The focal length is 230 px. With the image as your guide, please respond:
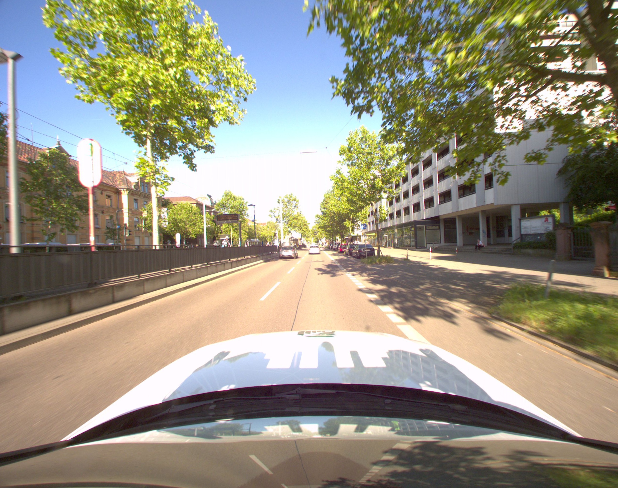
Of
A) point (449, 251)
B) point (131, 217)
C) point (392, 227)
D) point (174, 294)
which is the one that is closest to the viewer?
point (174, 294)

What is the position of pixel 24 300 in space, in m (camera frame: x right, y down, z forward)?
(-4.98, 0.98, 3.98)

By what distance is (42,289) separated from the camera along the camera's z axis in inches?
183

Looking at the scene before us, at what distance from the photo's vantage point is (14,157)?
13.8 ft

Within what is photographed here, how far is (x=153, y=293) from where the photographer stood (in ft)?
21.1

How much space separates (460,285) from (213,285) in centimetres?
851

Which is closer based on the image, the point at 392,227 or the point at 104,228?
the point at 392,227

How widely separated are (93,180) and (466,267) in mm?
14873

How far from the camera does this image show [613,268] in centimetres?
801

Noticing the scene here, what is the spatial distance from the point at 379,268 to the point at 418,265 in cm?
252

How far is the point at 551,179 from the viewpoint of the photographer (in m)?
19.7

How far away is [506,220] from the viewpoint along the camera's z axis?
102 feet

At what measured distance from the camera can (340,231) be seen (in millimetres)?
39963

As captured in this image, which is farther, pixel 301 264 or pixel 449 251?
pixel 449 251

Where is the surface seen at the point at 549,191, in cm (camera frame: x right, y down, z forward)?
(2012, -426, 1971)

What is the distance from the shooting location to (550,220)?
109 feet

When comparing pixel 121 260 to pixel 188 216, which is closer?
pixel 121 260

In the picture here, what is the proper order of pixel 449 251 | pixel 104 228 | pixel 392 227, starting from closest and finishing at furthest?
1. pixel 449 251
2. pixel 392 227
3. pixel 104 228

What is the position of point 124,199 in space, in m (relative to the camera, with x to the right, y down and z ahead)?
(-38.72, -8.81, 47.50)

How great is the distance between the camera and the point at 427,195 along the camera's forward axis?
1276 inches

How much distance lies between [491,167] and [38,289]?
10.8 meters

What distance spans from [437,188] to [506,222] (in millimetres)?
10995

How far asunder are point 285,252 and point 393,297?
17353mm
